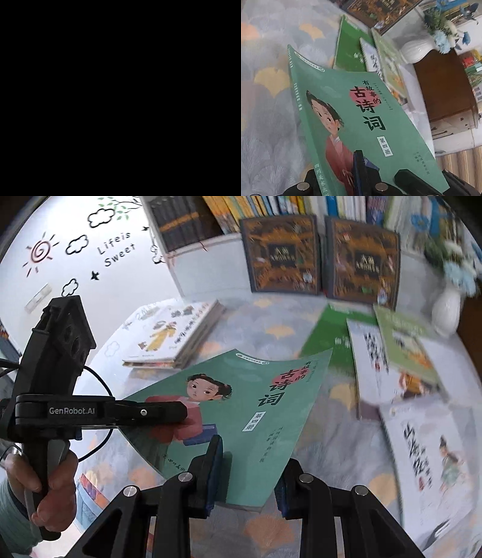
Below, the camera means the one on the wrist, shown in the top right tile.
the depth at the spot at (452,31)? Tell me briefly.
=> The spot at (452,31) is at a depth of 0.55 meters.
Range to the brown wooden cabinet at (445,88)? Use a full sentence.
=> The brown wooden cabinet at (445,88) lies at roughly 0.66 meters from the camera.
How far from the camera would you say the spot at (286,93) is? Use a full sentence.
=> Measured from the camera, the spot at (286,93) is 0.20 meters away.
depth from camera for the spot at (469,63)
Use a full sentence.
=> The camera is separated from the spot at (469,63) by 0.84 meters.
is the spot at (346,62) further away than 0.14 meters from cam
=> Yes.
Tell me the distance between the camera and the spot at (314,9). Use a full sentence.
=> The spot at (314,9) appears at a camera distance of 0.33 meters.
